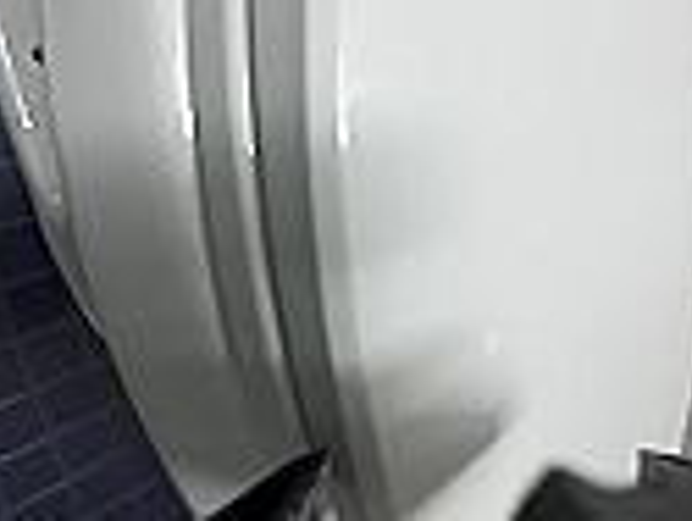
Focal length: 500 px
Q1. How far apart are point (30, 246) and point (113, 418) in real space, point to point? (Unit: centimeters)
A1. 19.8 cm

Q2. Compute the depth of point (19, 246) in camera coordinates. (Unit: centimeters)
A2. 49.5 cm

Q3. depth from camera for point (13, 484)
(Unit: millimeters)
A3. 493 mm

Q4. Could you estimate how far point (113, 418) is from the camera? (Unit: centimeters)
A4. 55.4 cm

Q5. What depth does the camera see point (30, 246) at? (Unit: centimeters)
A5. 50.2 cm

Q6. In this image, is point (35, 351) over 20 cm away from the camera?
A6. yes

